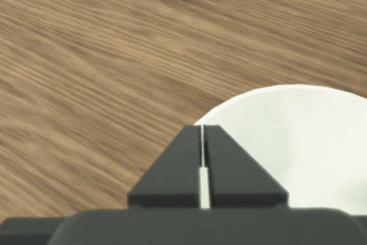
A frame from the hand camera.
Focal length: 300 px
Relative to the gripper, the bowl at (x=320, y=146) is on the right.
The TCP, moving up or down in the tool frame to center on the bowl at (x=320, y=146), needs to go two centimetres down.
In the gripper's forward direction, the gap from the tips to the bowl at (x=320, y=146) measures four centimetres.
